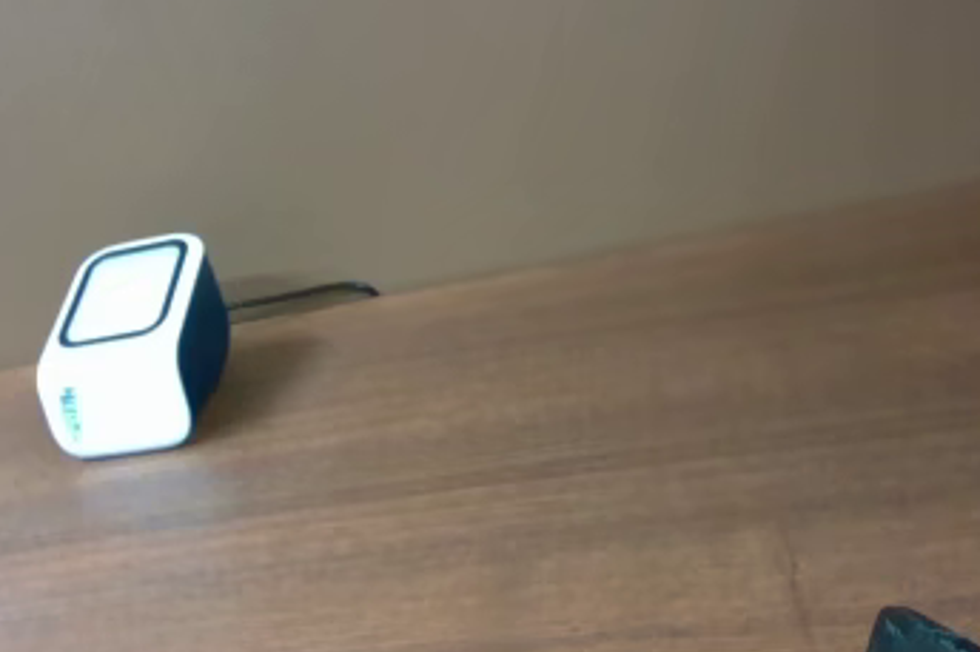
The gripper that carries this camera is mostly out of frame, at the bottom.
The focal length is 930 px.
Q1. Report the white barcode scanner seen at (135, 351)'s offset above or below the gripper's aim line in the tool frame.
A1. down 16.2 cm

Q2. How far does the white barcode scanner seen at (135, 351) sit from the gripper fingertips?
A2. about 44.4 cm

